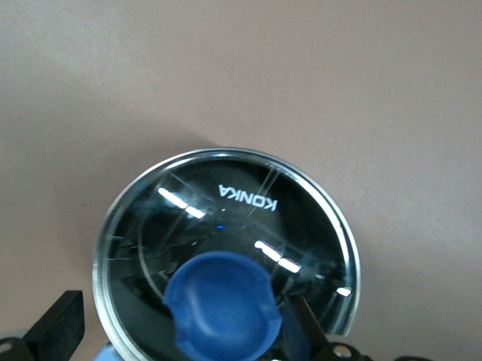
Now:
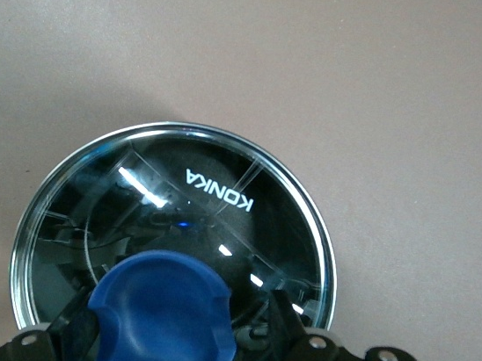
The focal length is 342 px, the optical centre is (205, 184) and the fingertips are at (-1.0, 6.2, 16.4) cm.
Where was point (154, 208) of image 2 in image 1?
[197, 220]
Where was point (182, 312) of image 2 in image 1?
[235, 297]
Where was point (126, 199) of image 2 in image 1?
[174, 216]
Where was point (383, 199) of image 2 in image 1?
[395, 179]
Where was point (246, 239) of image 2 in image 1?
[277, 233]
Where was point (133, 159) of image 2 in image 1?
[175, 183]
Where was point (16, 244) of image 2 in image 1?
[94, 267]
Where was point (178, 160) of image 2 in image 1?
[210, 177]
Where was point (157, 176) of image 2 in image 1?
[197, 194]
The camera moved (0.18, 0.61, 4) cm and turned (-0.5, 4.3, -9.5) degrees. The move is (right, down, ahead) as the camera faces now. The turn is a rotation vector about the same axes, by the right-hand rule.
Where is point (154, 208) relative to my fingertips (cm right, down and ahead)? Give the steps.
Match in image 1: (197, 220)
Lens distortion: small
Corrected for the turn = (197, 220) rotated by (0.5, -4.3, 9.5) degrees = (166, 213)
Disparity in x = 166 - 154 = 12 px
Pixels from centre = 166 - 205 = -39 px
Depth = (focal length × move right - pixels from centre × move ahead) / disparity = (342 × 0.18 - (-39) × 4) / 12 = (61.56 - (-156)) / 12 = 217.56 / 12 = 18.1 cm
Right of the camera = (x - centre x) × depth / focal length = (154 - 205) × 18.1 / 342 = -2.7 cm
Down from the camera = (y - centre y) × depth / focal length = (208 - 184) × 18.1 / 342 = 1.3 cm
From the fingertips = (right, down, depth) - fingertips = (-2.7, 1.3, 18.1) - (-1.0, 6.2, 16.4) = (-1.7, -4.9, 1.7) cm
Between the fingers? no
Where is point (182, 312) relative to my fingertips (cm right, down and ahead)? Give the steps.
Match in image 1: (235, 297)
Lens distortion: small
Corrected for the turn = (235, 297) rotated by (0.5, -4.3, 9.5) degrees = (191, 295)
Disparity in y = 295 - 312 = -17 px
Pixels from centre = 295 - 184 = 111 px
Depth = (focal length × move down - pixels from centre × move ahead) / disparity = (342 × 0.61 - 111 × 4) / (-17) = (208.62 - 444) / (-17) = -235.38 / (-17) = 13.8 cm
Right of the camera = (x - centre x) × depth / focal length = (182 - 205) × 13.8 / 342 = -0.9 cm
Down from the camera = (y - centre y) × depth / focal length = (312 - 184) × 13.8 / 342 = 5.2 cm
From the fingertips = (right, down, depth) - fingertips = (-0.9, 5.2, 13.8) - (-1.0, 6.2, 16.4) = (0.1, -1.0, -2.6) cm
Between the fingers? maybe
